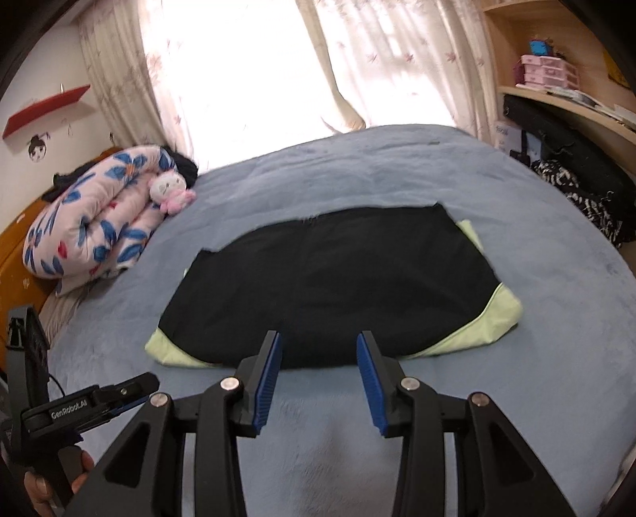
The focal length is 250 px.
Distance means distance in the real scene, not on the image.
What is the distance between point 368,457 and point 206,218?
2.491ft

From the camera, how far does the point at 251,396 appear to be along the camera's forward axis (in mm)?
72

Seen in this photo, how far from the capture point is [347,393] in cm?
23.9

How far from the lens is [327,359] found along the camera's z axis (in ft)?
0.888

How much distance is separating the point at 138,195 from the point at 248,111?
2.360ft

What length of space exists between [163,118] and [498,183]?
163.1 cm

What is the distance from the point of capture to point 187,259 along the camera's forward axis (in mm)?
567

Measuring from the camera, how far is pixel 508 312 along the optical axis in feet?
0.774

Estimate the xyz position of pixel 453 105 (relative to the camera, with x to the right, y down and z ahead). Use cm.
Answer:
(69.9, -86.0, 89.5)

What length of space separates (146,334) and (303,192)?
20.93 inches

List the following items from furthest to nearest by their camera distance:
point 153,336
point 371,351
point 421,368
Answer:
point 153,336, point 421,368, point 371,351

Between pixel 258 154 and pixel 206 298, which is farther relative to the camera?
pixel 258 154

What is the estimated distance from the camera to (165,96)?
36.02 inches

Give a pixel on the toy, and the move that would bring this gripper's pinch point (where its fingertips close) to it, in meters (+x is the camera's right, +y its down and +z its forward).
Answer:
(171, 193), offset (-0.601, -0.356, 0.692)

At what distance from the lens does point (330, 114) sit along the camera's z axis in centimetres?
105.5

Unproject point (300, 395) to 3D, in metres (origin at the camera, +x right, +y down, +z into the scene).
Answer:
(-0.021, 0.138, 0.249)

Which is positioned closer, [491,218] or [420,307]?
[420,307]

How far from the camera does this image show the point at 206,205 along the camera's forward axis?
0.794m
